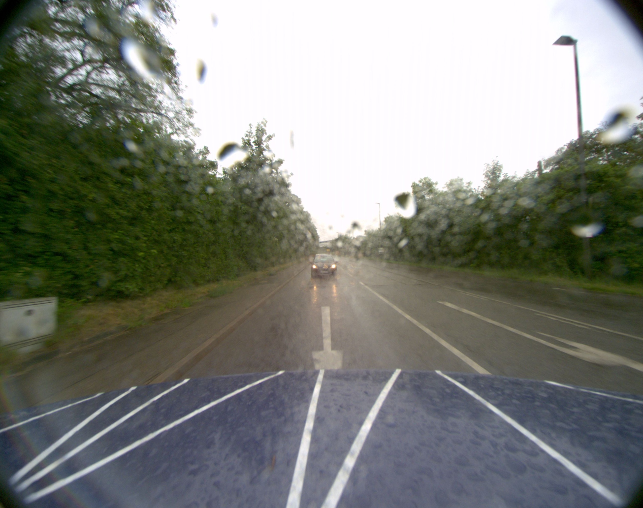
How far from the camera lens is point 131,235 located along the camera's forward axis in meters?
6.11

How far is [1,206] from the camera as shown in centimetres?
392

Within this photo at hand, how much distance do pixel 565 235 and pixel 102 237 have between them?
651 inches

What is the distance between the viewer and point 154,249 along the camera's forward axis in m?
7.05

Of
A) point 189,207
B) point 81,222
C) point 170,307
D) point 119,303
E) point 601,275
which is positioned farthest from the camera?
point 601,275

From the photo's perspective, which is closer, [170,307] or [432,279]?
[170,307]

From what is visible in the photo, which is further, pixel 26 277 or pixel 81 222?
pixel 81 222

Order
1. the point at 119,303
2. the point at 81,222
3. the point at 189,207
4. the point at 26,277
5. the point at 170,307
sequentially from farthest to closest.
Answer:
1. the point at 189,207
2. the point at 170,307
3. the point at 119,303
4. the point at 81,222
5. the point at 26,277

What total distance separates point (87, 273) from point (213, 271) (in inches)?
178

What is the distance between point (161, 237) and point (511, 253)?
17.0 meters

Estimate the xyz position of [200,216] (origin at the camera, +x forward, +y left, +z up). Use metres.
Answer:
(8.57, 4.63, 1.53)

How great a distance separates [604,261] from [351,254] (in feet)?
216

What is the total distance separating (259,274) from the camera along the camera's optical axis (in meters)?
16.3

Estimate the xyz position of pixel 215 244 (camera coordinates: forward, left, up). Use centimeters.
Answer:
(1097, 519, 59)

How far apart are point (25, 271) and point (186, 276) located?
177 inches

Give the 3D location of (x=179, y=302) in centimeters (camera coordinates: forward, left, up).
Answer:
(730, 463, -149)

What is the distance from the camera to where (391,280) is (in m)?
12.3

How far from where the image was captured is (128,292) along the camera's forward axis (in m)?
5.71

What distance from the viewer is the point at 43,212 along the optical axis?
434cm

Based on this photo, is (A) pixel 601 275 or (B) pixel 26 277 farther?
(A) pixel 601 275

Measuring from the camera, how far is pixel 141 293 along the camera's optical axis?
6294mm

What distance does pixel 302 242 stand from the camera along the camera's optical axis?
5497 cm

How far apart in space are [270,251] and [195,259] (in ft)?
42.8
